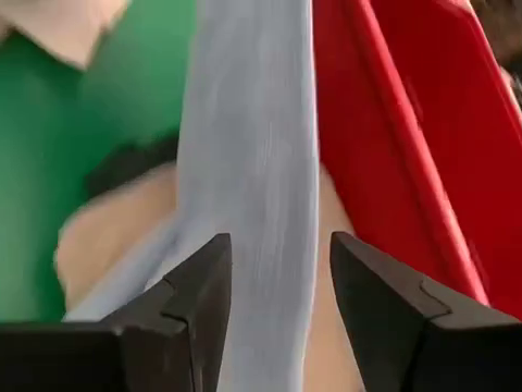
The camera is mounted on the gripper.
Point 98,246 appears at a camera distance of 26cm.
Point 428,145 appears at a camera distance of 70cm.
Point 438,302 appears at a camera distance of 6cm.
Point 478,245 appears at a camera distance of 66cm.
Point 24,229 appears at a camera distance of 27cm.
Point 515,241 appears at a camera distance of 62cm.
